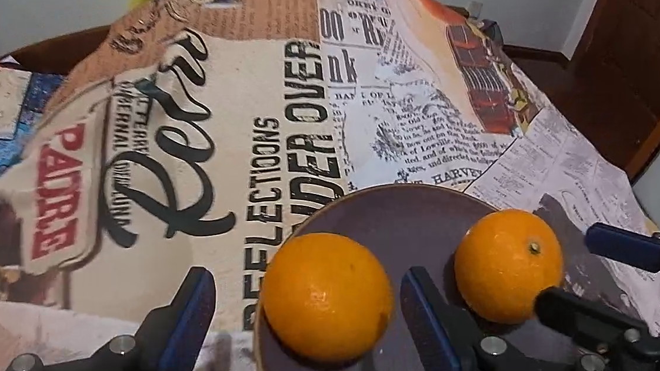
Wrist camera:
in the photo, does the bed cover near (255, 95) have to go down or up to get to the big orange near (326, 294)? down
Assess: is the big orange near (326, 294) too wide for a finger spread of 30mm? yes
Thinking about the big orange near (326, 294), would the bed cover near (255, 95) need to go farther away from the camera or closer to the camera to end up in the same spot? closer
